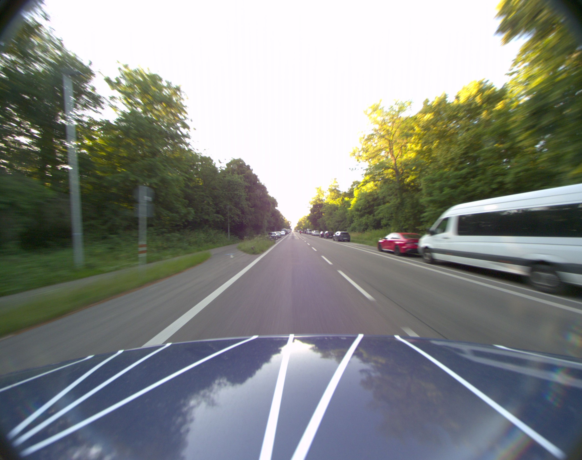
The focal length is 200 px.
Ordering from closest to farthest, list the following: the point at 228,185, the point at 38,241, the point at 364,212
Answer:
the point at 38,241, the point at 228,185, the point at 364,212

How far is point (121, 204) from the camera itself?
16.3 metres

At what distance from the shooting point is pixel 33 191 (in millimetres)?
9719

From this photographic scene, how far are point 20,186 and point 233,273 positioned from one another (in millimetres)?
10636

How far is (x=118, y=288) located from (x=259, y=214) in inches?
1254

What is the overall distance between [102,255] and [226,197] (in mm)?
23387

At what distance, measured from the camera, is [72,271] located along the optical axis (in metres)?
8.62

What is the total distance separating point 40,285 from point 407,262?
15.0m

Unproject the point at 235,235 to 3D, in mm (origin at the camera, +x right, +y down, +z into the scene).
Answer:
(-10612, 648, 38032)

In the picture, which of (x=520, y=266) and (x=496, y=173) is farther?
(x=496, y=173)

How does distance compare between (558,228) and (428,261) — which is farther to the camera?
(428,261)

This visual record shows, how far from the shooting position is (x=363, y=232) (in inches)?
1606

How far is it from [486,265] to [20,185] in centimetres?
1900

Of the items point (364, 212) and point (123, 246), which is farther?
point (364, 212)

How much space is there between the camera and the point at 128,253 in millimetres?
12321

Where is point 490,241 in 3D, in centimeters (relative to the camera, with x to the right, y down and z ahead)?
(618, 29, 635)

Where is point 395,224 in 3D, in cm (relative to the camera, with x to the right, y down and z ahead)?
(1464, -106, 2902)

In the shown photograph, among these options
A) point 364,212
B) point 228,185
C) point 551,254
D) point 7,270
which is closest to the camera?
point 551,254

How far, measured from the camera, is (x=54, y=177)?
11.5 metres

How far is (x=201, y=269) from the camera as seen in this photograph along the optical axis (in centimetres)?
987

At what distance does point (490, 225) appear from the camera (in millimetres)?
6248

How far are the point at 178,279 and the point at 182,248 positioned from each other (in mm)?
10006

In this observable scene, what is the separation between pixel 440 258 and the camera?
8.50m
